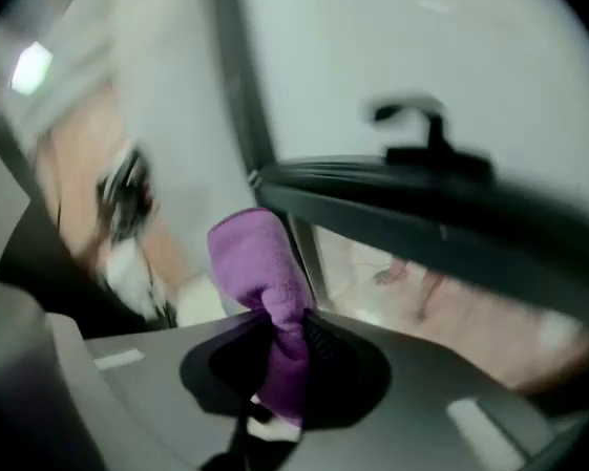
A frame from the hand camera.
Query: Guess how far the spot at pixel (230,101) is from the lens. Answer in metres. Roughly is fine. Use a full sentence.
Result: The distance between the lens and the spot at pixel (230,101) is 0.33 metres.
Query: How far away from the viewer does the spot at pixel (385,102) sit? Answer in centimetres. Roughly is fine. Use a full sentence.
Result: Looking through the camera, the spot at pixel (385,102) is about 16 centimetres away.
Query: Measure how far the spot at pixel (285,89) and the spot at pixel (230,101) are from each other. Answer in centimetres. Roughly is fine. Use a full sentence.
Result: Between the spot at pixel (285,89) and the spot at pixel (230,101), the distance is 16 centimetres.
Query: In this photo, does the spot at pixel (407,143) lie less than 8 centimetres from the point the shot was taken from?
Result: No.
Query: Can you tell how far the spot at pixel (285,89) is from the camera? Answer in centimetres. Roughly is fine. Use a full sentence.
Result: The z-distance from the camera to the spot at pixel (285,89) is 28 centimetres.
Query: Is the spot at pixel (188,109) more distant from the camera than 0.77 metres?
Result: No.
